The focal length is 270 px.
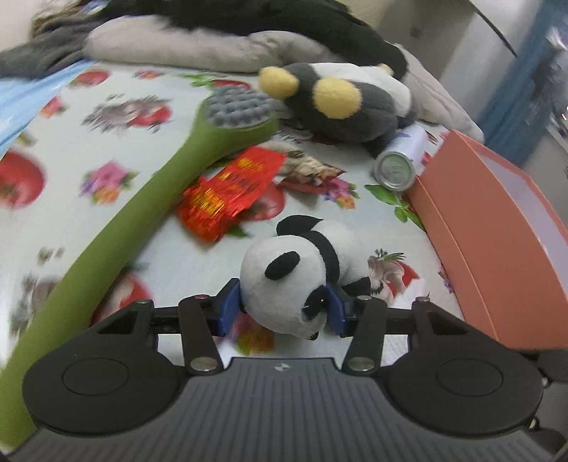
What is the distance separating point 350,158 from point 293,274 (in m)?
0.284

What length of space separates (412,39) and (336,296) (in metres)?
2.405

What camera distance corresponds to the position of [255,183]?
23.1 cm

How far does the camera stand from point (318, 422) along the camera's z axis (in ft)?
0.135

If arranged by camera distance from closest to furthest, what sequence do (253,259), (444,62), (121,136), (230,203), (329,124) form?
1. (253,259)
2. (230,203)
3. (121,136)
4. (329,124)
5. (444,62)

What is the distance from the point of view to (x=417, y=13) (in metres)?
1.420

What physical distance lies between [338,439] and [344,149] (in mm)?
386

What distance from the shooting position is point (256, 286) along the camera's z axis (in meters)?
0.129

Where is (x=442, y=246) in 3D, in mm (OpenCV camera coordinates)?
(197, 29, 286)

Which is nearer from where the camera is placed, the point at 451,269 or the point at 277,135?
the point at 451,269

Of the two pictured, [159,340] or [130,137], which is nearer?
[159,340]

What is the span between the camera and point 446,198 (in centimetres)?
28.8

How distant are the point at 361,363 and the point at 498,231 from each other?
0.256 meters

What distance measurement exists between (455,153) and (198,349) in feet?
1.116

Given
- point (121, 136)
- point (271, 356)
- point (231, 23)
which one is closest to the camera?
point (271, 356)

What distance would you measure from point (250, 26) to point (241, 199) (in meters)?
0.476

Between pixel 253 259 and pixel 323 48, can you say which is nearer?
pixel 253 259

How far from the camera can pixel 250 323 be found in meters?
0.178

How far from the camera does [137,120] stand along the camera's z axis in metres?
0.283

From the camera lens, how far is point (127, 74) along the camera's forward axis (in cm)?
34.3

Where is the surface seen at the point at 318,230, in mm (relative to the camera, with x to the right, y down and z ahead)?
(24, 5, 176)

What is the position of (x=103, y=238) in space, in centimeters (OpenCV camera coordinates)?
(-12.6, 1.1, 15.5)

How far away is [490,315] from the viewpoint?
8.03 inches
